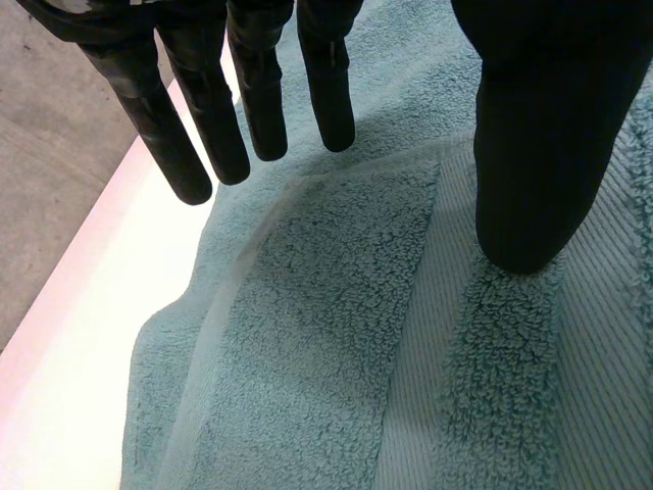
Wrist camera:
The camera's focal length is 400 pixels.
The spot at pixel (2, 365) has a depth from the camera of 423 millimetres.
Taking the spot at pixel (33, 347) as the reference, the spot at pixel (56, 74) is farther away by 113 millimetres.
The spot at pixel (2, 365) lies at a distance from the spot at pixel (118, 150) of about 298 millimetres.
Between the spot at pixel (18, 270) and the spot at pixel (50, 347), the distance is 170 millimetres.
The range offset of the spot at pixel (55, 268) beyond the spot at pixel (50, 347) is 127 millimetres.
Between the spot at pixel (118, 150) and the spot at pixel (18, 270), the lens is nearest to the spot at pixel (18, 270).
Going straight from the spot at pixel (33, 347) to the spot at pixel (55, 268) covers 129 millimetres.
